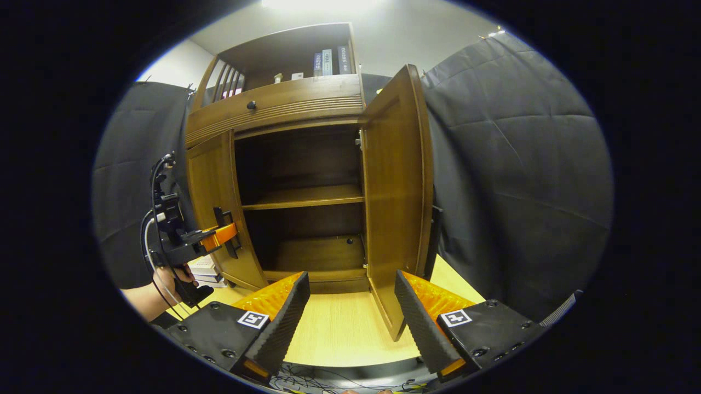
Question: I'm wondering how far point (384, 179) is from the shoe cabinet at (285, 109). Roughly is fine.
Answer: 0.28 m

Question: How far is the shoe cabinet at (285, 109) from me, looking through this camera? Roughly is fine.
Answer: 0.31 m

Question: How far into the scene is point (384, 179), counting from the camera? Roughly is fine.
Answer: 0.22 m

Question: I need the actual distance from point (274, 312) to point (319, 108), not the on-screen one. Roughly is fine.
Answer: 0.38 m

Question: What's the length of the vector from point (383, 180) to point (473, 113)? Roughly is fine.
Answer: 0.64 m

